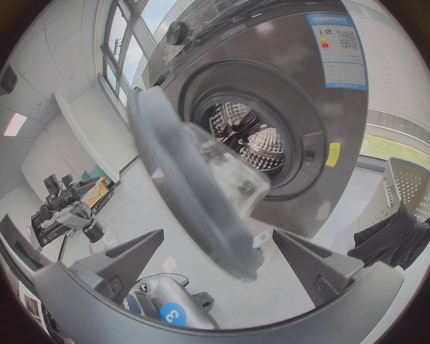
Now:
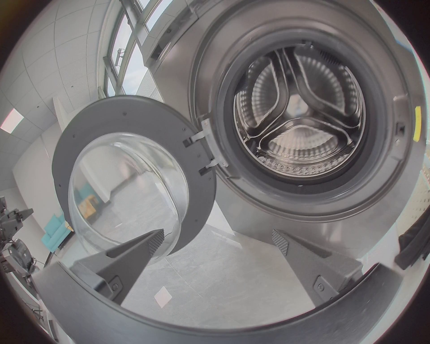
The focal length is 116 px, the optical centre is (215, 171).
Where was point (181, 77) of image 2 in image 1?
[174, 108]
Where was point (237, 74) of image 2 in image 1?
[203, 116]
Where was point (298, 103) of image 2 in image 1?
hidden
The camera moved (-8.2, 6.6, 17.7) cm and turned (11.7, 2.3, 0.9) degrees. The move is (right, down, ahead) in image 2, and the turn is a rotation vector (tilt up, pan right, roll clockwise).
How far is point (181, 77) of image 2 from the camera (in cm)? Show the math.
Same point in image 1: (174, 108)
Lens distortion: too large to triangulate
Depth by eye ≈ 20.2 cm
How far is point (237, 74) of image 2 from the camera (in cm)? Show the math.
Same point in image 1: (203, 116)
Lens distortion: too large to triangulate
Depth by eye ≈ 15.1 cm
